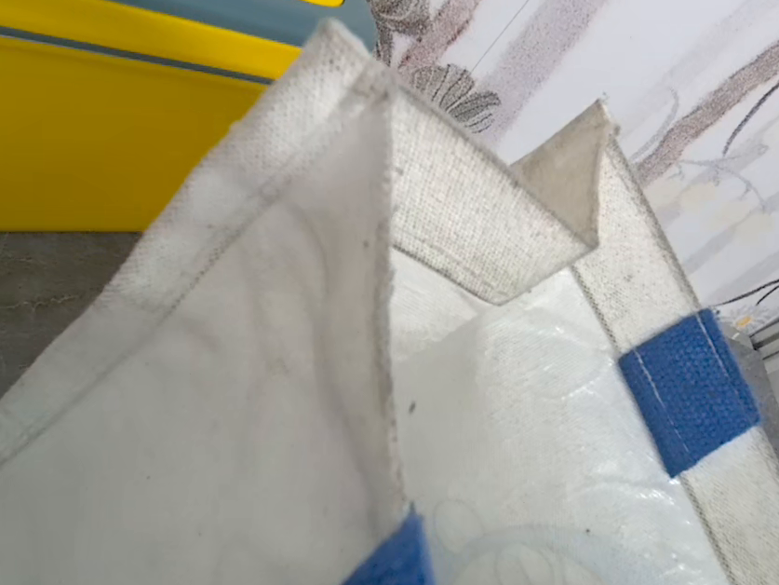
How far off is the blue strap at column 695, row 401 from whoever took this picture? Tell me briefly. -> Close to 204 mm.
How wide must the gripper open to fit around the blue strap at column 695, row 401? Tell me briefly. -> Just about 33 mm.
